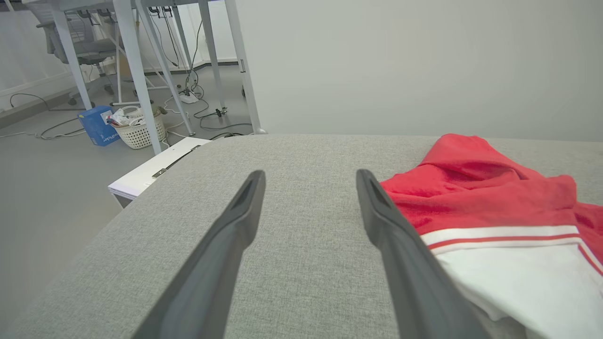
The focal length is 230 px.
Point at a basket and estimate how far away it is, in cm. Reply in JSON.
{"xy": [134, 137], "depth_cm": 121.6}
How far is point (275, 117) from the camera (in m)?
0.708
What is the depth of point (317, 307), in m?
0.178
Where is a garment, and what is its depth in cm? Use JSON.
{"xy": [511, 234], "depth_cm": 18.6}
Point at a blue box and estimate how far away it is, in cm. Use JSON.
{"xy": [101, 132], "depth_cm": 129.2}
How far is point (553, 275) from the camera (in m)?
0.164
